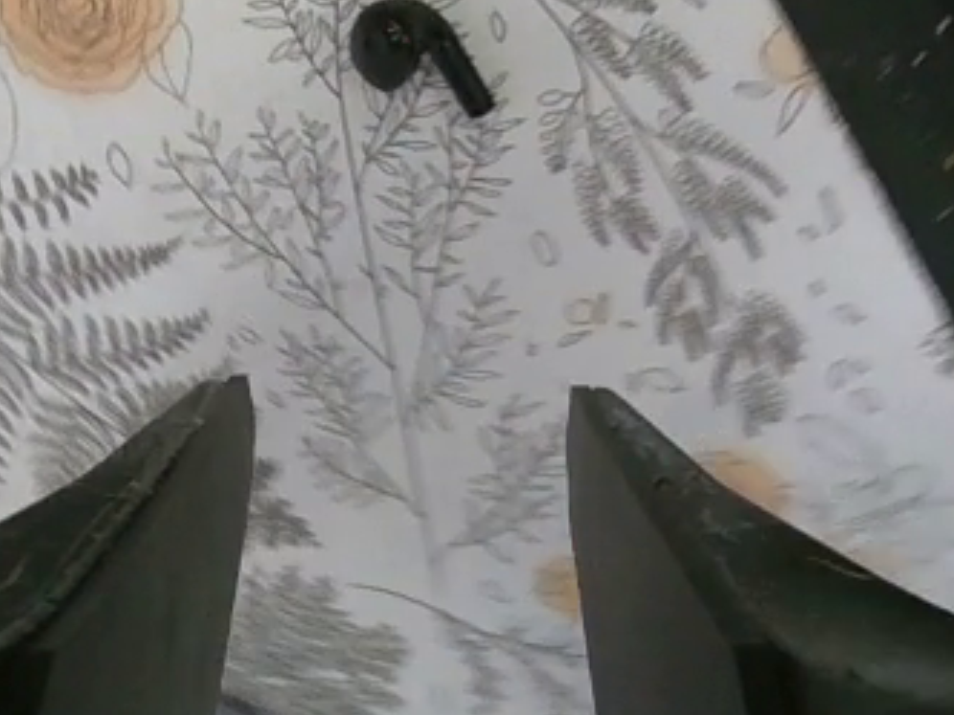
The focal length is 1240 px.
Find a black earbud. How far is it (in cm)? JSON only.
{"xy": [403, 33], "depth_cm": 23.2}
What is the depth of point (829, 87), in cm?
23.5
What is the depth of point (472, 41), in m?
0.237
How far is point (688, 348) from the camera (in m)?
0.261
